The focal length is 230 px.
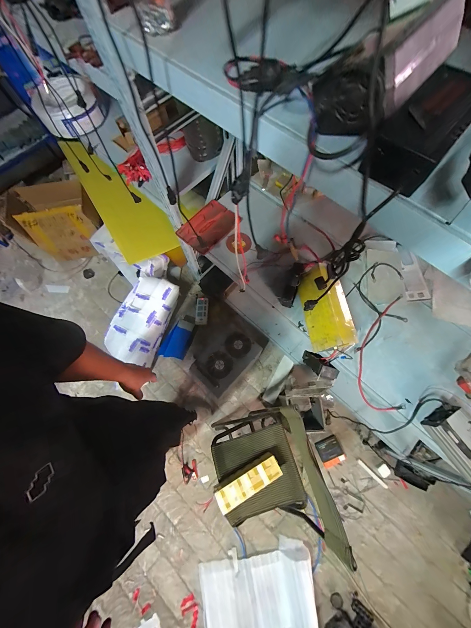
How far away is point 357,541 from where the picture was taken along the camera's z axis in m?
1.097

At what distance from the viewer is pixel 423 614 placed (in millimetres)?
1034

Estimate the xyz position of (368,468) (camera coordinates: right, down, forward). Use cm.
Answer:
(69.6, 81.1, 120.1)

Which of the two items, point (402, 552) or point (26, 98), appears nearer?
point (402, 552)

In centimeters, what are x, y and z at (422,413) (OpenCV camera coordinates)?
(59.5, 31.7, 72.9)

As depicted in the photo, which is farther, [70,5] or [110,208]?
[110,208]

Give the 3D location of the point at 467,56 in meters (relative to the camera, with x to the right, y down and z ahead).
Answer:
(0.356, -0.395, 0.352)

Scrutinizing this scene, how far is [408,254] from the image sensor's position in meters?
0.901

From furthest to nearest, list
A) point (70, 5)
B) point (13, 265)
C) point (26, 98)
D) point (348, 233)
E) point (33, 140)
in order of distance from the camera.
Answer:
point (13, 265), point (33, 140), point (26, 98), point (348, 233), point (70, 5)

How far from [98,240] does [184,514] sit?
63.41 inches

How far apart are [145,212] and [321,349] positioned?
50.33 inches

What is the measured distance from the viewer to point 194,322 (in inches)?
56.93

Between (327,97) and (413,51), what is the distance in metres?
0.085

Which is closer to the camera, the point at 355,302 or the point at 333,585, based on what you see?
the point at 355,302

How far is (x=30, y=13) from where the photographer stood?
2.237 ft

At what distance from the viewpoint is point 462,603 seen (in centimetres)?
103.5

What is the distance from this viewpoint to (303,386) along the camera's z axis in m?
0.968

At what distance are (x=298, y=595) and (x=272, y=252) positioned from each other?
1513mm

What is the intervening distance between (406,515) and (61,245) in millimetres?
2572

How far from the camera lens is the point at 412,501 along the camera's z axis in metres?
1.156

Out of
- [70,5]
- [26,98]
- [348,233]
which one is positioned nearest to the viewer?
[70,5]

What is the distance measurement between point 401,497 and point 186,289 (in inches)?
66.10

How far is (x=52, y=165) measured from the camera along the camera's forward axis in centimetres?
174.4
